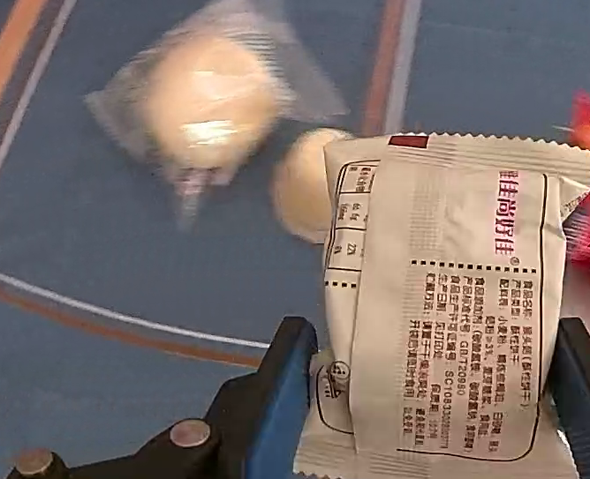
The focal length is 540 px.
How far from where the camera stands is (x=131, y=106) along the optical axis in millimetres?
220

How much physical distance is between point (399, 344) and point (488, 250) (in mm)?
27

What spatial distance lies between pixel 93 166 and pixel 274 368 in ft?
0.599

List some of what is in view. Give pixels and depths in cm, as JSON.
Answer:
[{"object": "blue checked cloth", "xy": [78, 291], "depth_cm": 22.9}, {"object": "wrapped bun", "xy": [205, 107], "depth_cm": 21.0}, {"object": "white packet", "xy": [442, 291], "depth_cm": 10.7}]

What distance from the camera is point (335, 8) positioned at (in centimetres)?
26.7

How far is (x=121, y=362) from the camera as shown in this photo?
0.715 feet

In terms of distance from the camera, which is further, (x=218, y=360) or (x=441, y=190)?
(x=218, y=360)

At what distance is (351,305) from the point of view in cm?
11.2

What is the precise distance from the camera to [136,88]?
21.9 centimetres

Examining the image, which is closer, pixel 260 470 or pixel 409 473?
pixel 260 470

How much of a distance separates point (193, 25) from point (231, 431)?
7.37 inches

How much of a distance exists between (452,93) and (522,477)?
0.193 m

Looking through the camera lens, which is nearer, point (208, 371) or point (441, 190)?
point (441, 190)

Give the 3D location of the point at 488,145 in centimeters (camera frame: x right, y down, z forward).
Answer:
(4.4, -2.2, 11.7)

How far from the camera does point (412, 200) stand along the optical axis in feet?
0.375

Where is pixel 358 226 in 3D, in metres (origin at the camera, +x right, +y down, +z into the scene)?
(0.013, -0.003, 0.116)

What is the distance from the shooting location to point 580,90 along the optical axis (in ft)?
0.795

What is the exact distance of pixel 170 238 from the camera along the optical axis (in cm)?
23.4
